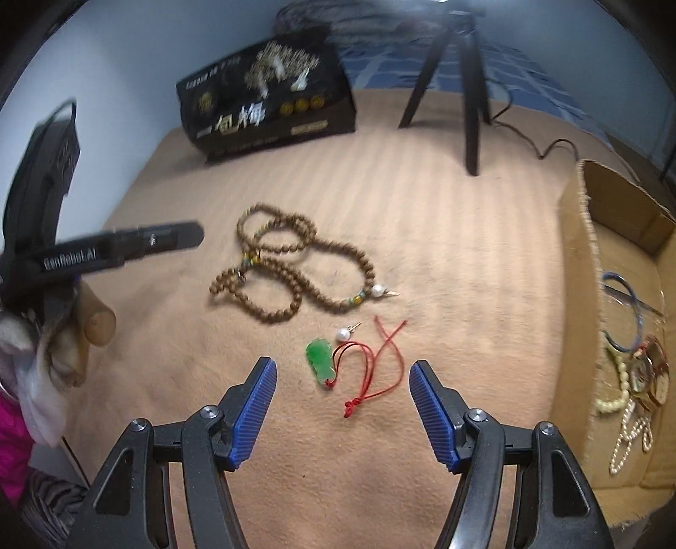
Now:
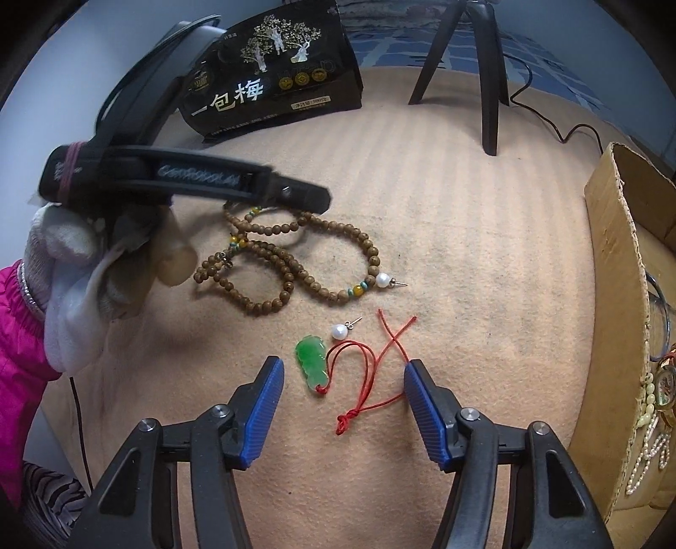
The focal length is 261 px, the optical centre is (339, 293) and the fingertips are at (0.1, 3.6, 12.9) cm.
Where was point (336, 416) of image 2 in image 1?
[342, 405]
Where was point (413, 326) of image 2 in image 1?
[404, 328]
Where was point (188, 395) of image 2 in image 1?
[206, 396]
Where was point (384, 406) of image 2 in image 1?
[382, 395]
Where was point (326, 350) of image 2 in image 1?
[332, 350]
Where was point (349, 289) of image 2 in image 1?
[350, 299]
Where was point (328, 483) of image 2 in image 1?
[337, 464]
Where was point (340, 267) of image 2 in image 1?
[341, 280]
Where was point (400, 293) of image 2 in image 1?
[393, 301]
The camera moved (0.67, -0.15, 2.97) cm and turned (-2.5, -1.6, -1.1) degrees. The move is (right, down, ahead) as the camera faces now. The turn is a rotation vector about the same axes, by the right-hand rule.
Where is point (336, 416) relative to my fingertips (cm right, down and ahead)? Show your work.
In image 1: (342, 405)
Lens distortion: too large to triangulate
Depth: about 12.8 cm
Right of the camera: about -0.2 cm
Down from the camera: about 6.6 cm
Offset = (right, down, depth) - fingertips = (-0.2, 6.6, 12.8) - (0.1, 3.6, 12.9) = (-0.3, 3.0, -0.1) cm
Between the fingers? no
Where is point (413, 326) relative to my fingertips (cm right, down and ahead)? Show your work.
In image 1: (404, 328)
Lens distortion: small
Without the rotation = (404, 328) rotated by (2.5, 1.6, 1.1) degrees = (411, 318)
Parallax in y = 318 - 326 = -8 px, too small to triangulate
Depth: about 13.8 cm
Right of the camera: about 4.1 cm
Down from the camera: about 1.8 cm
Offset = (right, down, depth) - fingertips = (4.1, 1.8, 13.8) - (0.1, 3.6, 12.9) = (4.0, -1.8, 0.9) cm
Between the fingers? maybe
